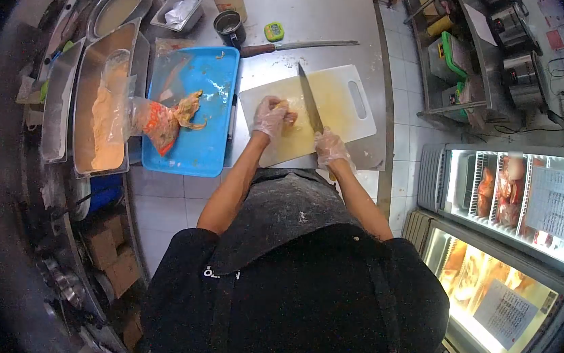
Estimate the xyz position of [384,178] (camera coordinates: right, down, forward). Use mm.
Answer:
(785, 17, 1464)

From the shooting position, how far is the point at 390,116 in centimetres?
136.2

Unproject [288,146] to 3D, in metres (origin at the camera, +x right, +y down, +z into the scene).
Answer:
(0.018, -0.091, 0.618)

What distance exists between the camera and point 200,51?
0.55m

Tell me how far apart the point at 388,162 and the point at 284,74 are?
3.914ft

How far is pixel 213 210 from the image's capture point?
41.9cm

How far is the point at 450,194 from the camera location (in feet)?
3.71

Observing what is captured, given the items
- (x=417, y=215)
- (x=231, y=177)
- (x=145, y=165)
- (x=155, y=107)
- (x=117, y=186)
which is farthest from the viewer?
(x=417, y=215)

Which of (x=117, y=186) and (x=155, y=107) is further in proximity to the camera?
(x=117, y=186)

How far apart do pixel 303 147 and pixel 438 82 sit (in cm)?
142.0

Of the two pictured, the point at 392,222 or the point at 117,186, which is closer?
the point at 117,186

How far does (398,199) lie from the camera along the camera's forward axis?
1.50 m

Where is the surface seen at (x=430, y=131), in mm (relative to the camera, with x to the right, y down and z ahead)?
(1138, -343, 1277)

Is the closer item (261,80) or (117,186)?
(261,80)

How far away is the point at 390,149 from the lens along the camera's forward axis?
142.0 centimetres

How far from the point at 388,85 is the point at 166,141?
151.1 centimetres

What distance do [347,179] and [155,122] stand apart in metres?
0.54

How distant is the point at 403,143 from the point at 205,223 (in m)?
1.56

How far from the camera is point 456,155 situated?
1.09 m

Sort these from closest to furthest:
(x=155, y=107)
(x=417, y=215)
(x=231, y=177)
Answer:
(x=231, y=177), (x=155, y=107), (x=417, y=215)

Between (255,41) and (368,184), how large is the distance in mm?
1272

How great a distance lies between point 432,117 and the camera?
1240 millimetres

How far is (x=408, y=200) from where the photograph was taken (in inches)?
57.81
